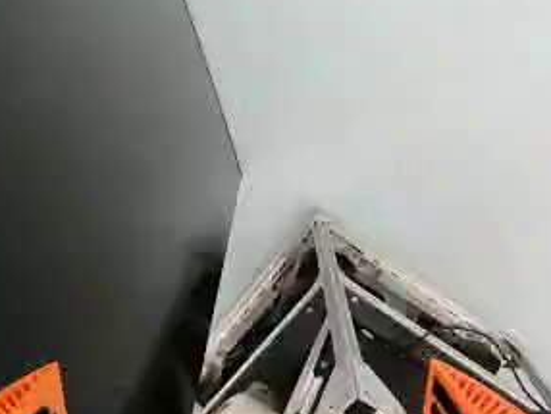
Q1. How far does the spot at pixel (245, 285) lie from the point of view of this shot? Measure in inches.
A1. 38.6

Q2. Where along the depth axis is the spot at pixel (293, 233), counting from the camera? Measure in inches.
A2. 37.2

Q3. Check: the spot at pixel (361, 334) nearer than 10 inches to camera?
A3. no

Q4. Estimate the camera's range to the spot at pixel (374, 160). Measure in inches.
A4. 35.4

Q5. camera to the spot at pixel (472, 216) distance pls
Measure in inches.
A5. 36.9

Q6. Find the distance between the spot at pixel (401, 135) and the camera. Measure in inches.
A6. 34.9

Q7. Quick sanity check: the spot at pixel (503, 299) more than 30 inches out from the camera?
A7. yes

Q8. What is the true 3D distance from the spot at pixel (374, 160) to the spot at pixel (401, 135)? Measure in inches.
A8. 2.5

